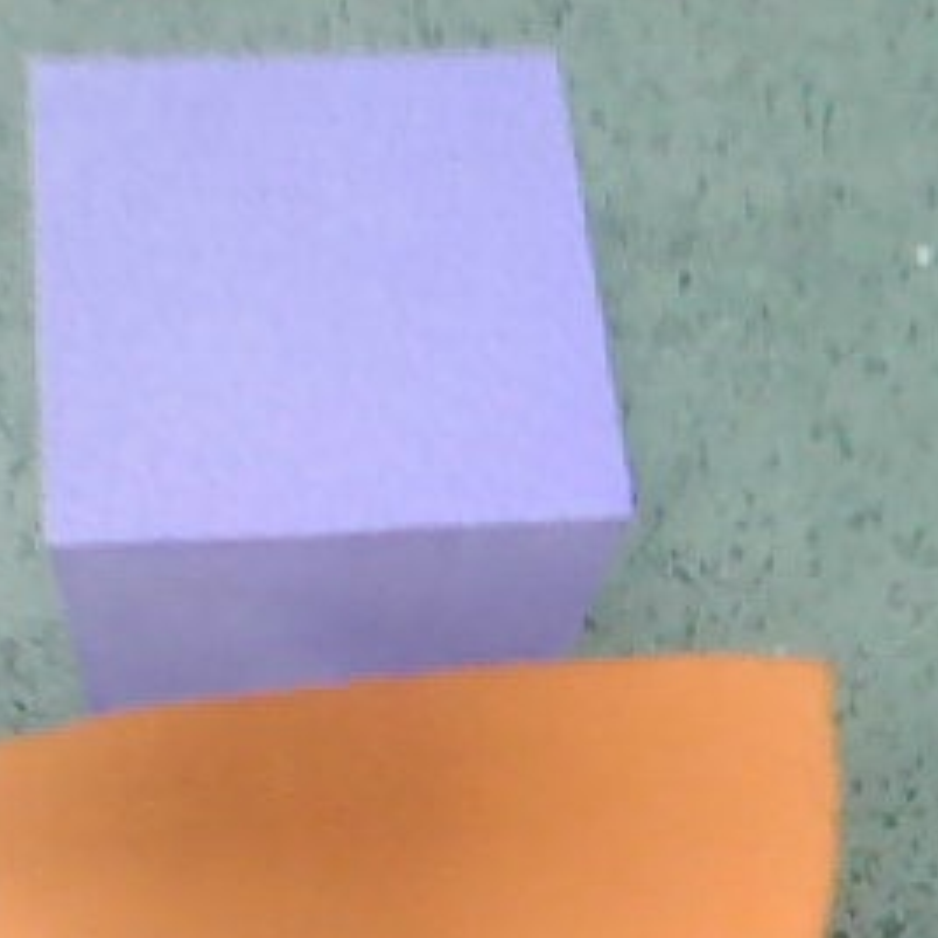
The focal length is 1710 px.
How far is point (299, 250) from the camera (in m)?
0.185
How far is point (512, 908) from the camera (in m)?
0.103
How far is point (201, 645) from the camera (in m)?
0.197
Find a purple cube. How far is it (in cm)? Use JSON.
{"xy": [330, 439], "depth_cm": 17.7}
